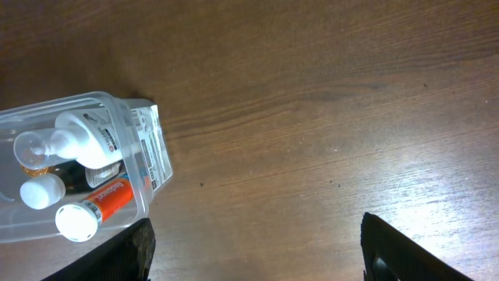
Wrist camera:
Drag the bottle at pixel (80, 140) horizontally toward the nearest side edge of the frame. Which of its sides is at the front, left or right?
left
If this photo were flipped horizontally, which side would the bottle at pixel (80, 140) be on, right or left?
right
Reading the photo left to right like a line of English text, do you come to the white cap at pixel (44, 190) after or before the photo's centre?
before
